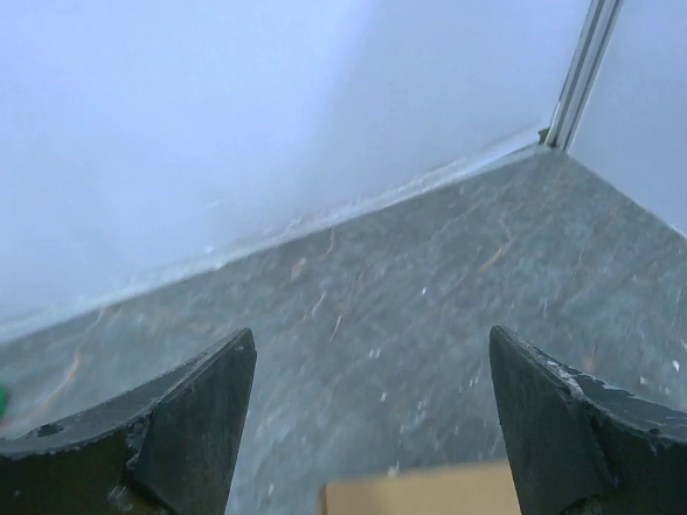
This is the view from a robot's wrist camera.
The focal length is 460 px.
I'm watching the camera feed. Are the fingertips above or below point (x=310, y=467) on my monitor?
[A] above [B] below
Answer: A
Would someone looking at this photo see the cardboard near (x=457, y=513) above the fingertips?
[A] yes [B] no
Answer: B
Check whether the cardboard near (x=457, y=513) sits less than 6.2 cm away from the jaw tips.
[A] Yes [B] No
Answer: B
